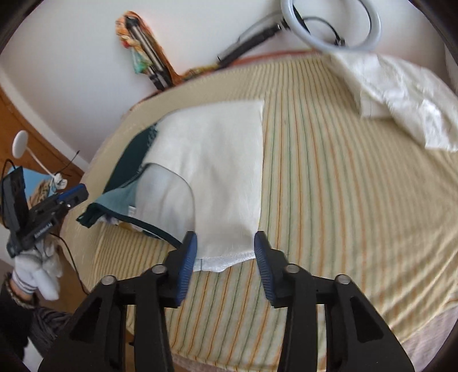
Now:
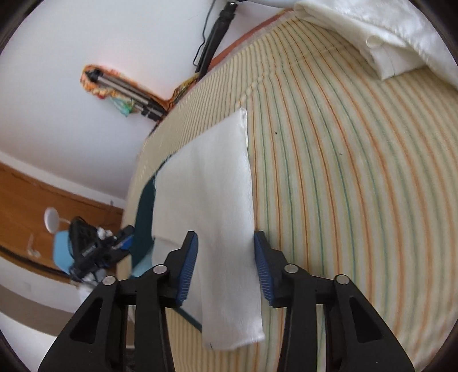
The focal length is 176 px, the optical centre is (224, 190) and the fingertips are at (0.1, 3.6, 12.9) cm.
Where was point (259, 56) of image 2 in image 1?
[282, 74]
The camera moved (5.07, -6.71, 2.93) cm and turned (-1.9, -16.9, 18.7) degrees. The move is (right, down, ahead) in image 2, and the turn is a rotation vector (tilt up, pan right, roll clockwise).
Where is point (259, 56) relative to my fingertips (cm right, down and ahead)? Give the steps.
In image 1: (282, 74)
Lens distortion: too large to triangulate
Estimated depth ~ 19.5 cm
Right of the camera ~ 5.0 cm
Down from the camera ~ -19.3 cm
Offset = (right, down, depth) - fingertips = (5.0, -19.3, 19.5) - (0.1, 3.6, 12.9) = (4.9, -22.9, 6.6) cm
Between the fingers? no
